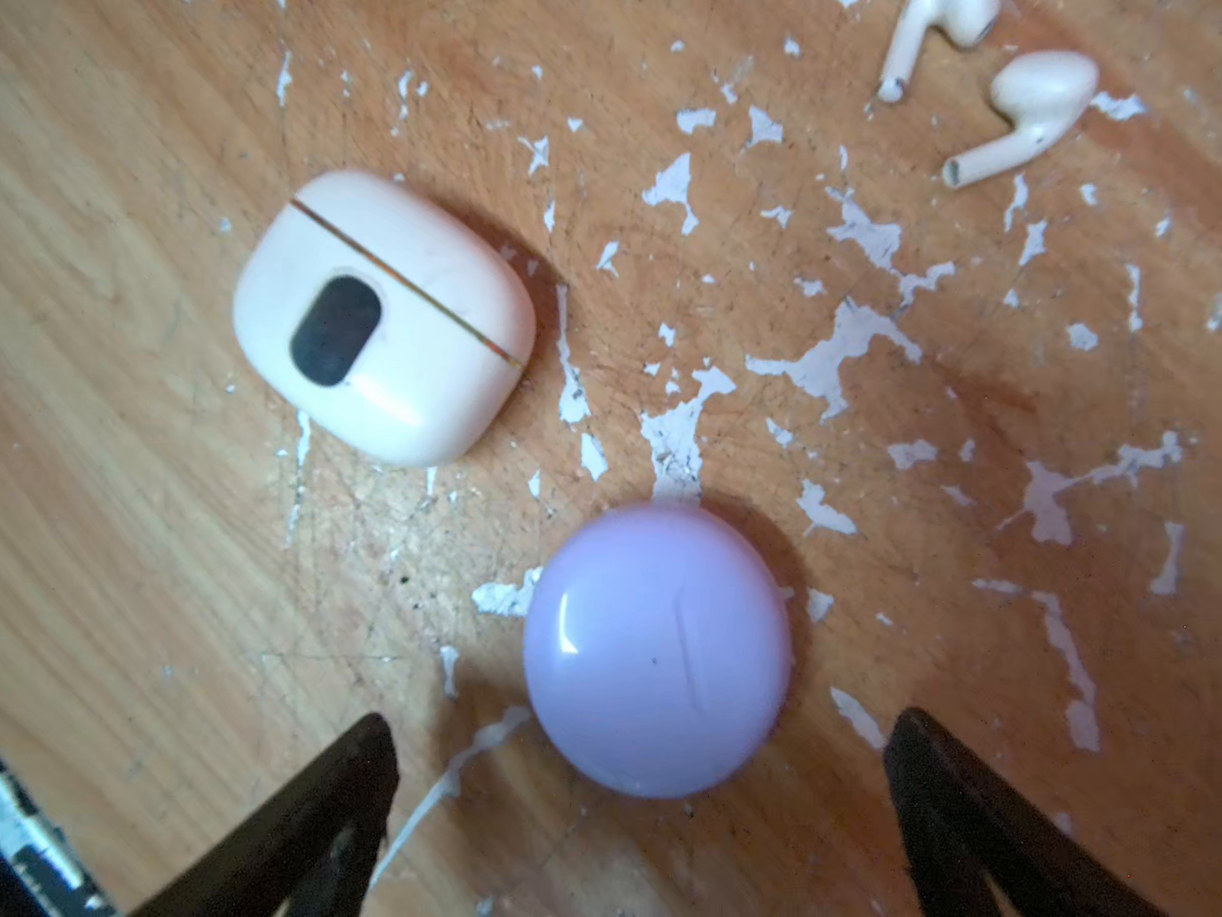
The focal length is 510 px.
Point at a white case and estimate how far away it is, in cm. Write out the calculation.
Pixel: (383, 318)
Opposite edges: (315, 419), (454, 217)
Size in pixels = √((454 − 315)² + (419 − 217)²) = 245 px
Actual size ≈ 4.3 cm
Depth = focal length × actual size / size in pixels = 510 × 4.3 / 245 = 9.0 cm
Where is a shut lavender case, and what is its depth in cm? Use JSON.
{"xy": [657, 652], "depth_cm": 9.2}
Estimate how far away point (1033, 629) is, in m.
0.11
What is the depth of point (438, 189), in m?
0.12
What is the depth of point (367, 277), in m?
0.09
